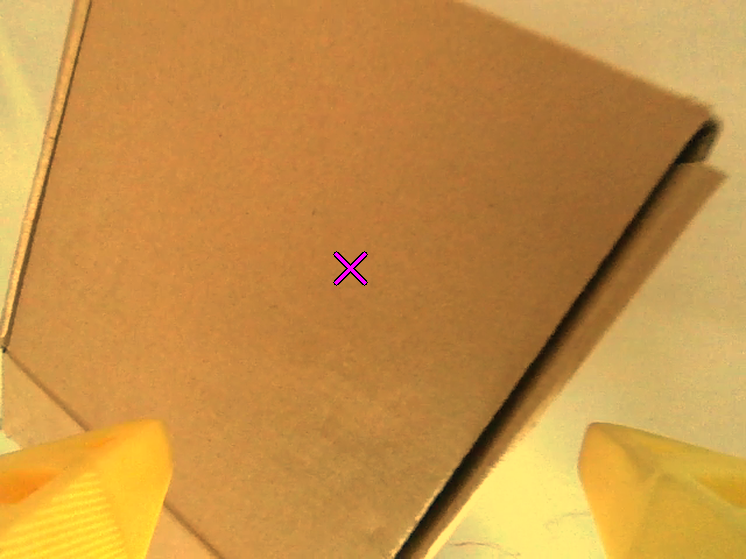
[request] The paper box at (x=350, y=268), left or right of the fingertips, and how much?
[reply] My estimate is 6 millimetres to the left.
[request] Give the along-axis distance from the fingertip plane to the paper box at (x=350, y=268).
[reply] Approximately 19 millimetres.
